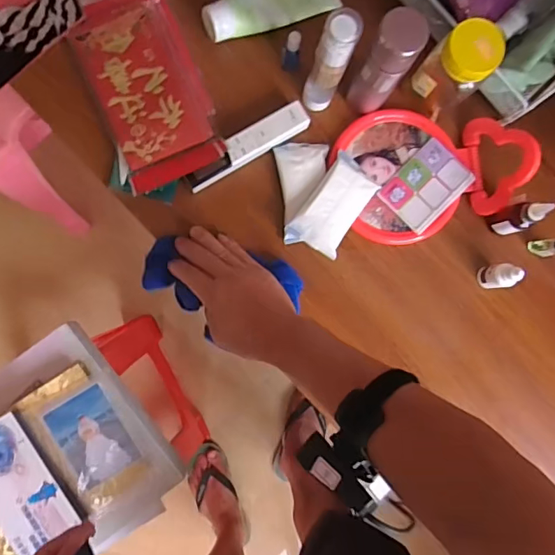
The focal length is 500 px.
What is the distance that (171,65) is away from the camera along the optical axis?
0.548 m

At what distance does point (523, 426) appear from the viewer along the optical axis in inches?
22.64

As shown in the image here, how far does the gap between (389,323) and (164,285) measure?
0.259 meters

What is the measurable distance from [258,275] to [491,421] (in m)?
0.326

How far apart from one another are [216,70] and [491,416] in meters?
0.506

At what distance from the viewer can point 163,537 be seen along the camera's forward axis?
115.9 cm

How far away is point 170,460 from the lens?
2.412 ft

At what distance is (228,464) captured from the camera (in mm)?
1229

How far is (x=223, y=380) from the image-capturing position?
47.54 inches

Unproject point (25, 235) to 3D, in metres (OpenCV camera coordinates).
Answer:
(-0.611, -0.101, 1.206)

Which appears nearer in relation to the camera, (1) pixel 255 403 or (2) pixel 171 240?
(2) pixel 171 240

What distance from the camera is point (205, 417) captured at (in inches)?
49.03

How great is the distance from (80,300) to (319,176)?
2.908 feet

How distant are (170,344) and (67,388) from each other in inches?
21.38

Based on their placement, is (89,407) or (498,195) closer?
(498,195)

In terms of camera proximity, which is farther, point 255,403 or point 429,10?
point 255,403

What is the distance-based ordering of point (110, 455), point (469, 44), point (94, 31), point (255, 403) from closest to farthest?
point (469, 44), point (94, 31), point (110, 455), point (255, 403)

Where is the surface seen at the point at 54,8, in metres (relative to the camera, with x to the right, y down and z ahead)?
(-0.403, -0.486, 0.900)

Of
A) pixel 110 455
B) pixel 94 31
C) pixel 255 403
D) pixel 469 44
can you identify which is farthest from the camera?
pixel 255 403

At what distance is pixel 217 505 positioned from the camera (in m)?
1.173

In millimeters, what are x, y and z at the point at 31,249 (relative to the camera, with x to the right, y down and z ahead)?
(-598, -67, 1210)

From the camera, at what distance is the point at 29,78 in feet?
1.745

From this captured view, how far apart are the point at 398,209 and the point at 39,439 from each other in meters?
0.577
